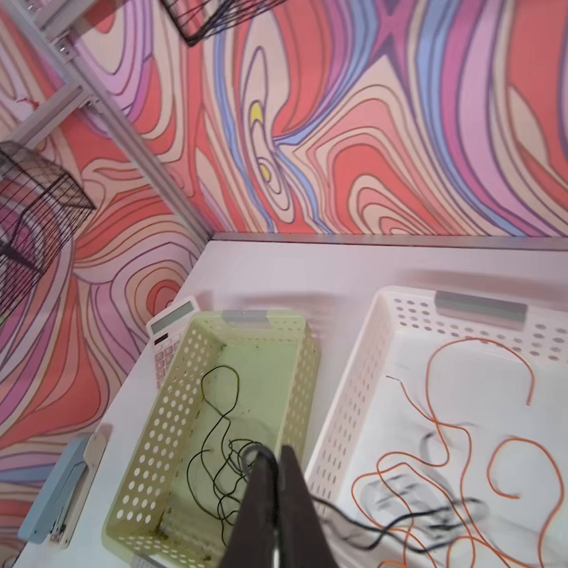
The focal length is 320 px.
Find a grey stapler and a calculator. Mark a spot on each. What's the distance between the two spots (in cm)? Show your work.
Grey stapler: pixel (53, 515), depth ≈ 48.0 cm
Calculator: pixel (167, 326), depth ≈ 62.6 cm
Difference in the image plane ≈ 27.9 cm
Depth difference = 62.6 − 48.0 = 14.6 cm
Total distance = √(difference in the image plane² + depth difference²) = √(27.9² + 14.6²) = 31.5 cm
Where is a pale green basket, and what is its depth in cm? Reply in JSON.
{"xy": [157, 523], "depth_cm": 43.6}
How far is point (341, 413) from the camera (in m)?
0.35
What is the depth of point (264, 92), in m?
0.47
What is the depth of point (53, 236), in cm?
57.1
